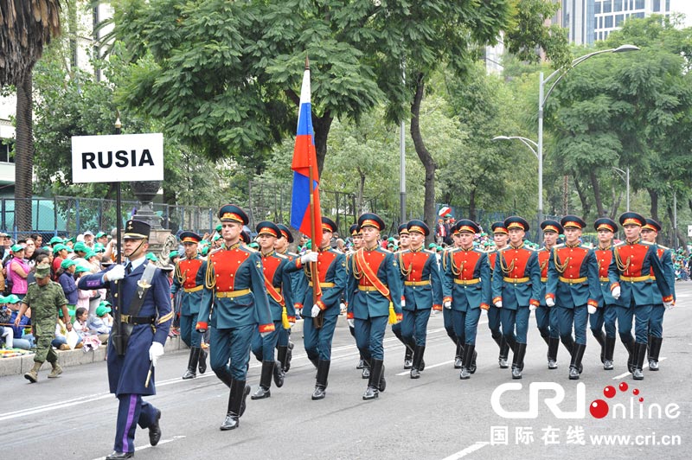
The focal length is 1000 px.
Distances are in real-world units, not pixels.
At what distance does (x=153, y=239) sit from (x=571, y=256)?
1088 centimetres

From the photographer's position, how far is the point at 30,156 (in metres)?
26.1

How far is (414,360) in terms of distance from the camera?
42.4 feet

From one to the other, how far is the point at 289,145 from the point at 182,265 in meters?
29.0

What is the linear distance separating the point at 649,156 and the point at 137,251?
154ft

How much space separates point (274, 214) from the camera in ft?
95.2

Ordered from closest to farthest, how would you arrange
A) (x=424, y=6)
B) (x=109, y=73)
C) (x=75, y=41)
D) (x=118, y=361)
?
(x=118, y=361) < (x=424, y=6) < (x=109, y=73) < (x=75, y=41)

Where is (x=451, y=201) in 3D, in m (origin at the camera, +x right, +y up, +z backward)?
(5.60, 1.49, -52.75)

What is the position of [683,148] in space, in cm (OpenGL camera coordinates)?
(1794, 434, -5300)

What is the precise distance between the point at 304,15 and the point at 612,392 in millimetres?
13445

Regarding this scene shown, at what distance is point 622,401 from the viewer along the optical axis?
10.7 m

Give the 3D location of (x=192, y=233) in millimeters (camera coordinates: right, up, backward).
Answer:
(-2087, -53, -13562)

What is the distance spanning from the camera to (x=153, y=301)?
8.30 meters

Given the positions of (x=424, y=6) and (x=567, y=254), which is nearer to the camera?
(x=567, y=254)

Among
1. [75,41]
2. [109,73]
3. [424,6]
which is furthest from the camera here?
[75,41]

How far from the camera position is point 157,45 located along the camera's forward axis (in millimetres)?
21719

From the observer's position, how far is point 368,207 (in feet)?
127

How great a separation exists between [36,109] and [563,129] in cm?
2791

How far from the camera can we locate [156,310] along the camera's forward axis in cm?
831

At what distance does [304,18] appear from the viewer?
2192cm

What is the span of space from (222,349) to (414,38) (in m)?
13.7

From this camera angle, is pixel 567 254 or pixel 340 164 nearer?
pixel 567 254

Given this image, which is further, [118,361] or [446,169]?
[446,169]
